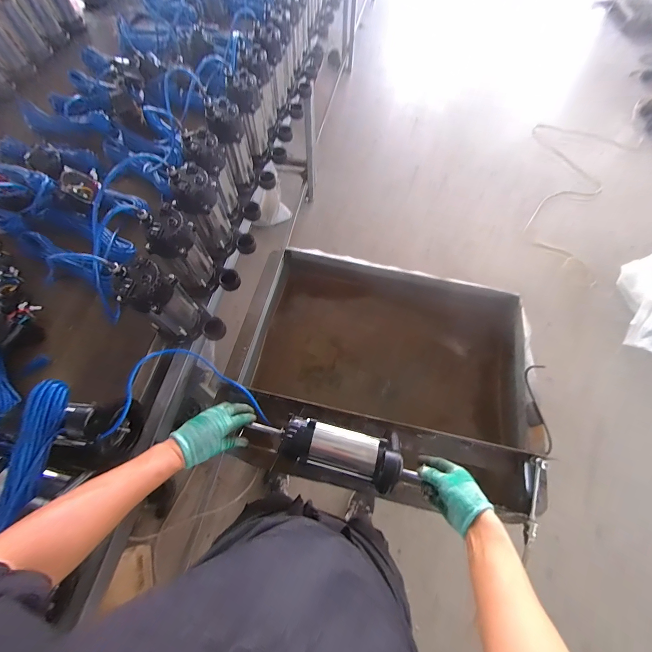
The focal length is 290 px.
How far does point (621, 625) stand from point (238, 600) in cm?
180.6

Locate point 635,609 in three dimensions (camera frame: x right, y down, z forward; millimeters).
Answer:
(1244, 1140, 1163)

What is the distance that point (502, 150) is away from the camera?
7.157 feet

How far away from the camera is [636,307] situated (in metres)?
1.579

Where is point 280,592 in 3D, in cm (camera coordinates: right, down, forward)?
(-4.3, 25.3, 27.4)

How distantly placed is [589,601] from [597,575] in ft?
0.335

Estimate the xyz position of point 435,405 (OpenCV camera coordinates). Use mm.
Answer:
(306, 221, 809)

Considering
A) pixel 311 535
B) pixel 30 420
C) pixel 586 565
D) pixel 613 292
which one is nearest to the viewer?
pixel 311 535

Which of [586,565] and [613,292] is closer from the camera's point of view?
[586,565]

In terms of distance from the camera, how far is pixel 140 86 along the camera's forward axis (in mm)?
1045

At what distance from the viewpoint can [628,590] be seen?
1181mm

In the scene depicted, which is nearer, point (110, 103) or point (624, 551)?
point (110, 103)

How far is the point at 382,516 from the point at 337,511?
0.198 m

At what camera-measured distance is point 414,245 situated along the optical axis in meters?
1.860

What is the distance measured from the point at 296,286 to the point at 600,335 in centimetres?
178.8

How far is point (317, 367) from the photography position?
95.8 cm

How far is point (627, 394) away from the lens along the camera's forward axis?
1499 mm

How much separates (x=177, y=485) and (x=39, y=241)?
1070 millimetres

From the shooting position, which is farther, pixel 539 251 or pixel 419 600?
pixel 539 251

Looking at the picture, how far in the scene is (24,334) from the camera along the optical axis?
0.728 metres

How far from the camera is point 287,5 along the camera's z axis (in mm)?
942

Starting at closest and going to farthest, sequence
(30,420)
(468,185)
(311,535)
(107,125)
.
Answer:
(311,535) < (30,420) < (107,125) < (468,185)

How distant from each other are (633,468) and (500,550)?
1555mm
